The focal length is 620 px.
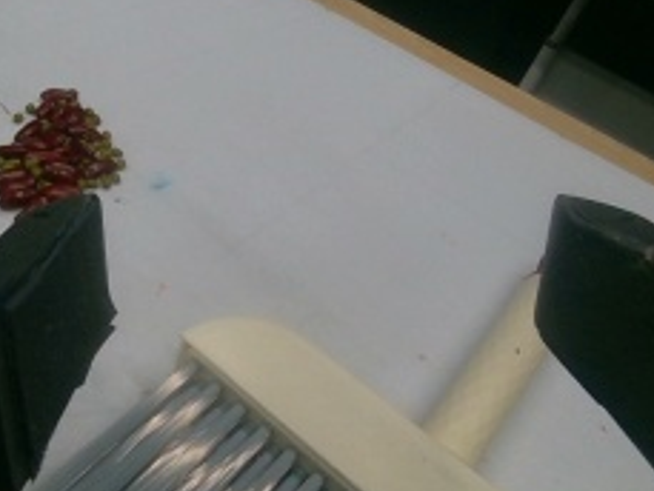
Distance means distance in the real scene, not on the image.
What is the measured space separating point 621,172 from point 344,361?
0.286 meters

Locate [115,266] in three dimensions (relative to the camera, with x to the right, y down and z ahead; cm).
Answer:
(-7.8, 0.8, 22.3)

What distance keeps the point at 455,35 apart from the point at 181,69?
1.604 m

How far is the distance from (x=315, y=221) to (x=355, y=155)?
0.220ft

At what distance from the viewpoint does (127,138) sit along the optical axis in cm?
28.0

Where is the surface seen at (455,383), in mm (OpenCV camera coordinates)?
(48, 52, 240)

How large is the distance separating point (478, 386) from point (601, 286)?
16.1 cm

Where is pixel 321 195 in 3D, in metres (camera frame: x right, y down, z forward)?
(-0.003, -0.024, 0.299)

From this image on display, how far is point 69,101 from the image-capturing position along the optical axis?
28.2 centimetres

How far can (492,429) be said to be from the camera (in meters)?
0.230

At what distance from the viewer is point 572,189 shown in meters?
0.386

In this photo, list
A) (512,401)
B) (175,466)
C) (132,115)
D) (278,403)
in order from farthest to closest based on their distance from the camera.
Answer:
(132,115) → (512,401) → (278,403) → (175,466)

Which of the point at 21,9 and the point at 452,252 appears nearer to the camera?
the point at 452,252

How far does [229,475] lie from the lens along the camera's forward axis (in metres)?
0.183

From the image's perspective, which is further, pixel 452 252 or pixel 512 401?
pixel 452 252

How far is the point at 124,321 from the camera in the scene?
20.8 cm

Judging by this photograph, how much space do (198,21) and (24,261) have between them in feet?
1.173

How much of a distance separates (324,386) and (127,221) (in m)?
0.101

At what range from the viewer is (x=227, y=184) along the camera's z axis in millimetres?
280

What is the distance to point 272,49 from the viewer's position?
0.398 meters

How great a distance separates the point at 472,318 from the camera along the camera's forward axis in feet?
0.887

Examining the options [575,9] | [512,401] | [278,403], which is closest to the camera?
[278,403]
